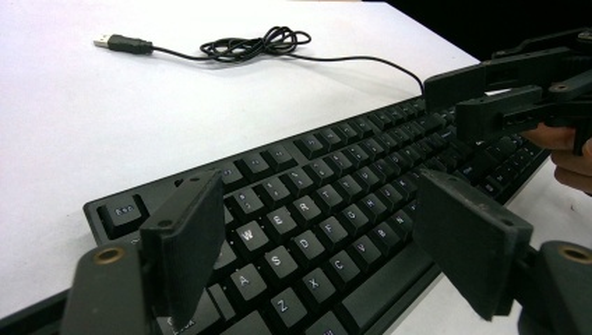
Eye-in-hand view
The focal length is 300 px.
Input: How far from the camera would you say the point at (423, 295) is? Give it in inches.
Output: Roughly 7.1 in from the viewpoint.
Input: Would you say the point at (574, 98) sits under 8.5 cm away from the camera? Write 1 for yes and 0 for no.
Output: 0
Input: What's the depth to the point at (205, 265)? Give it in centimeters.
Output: I'd say 8.7 cm.
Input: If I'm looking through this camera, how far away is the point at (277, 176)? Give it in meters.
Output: Roughly 0.188 m.
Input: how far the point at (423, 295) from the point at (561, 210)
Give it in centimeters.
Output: Close to 20.8 cm.
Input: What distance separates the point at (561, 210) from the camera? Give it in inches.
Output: Approximately 11.3 in.
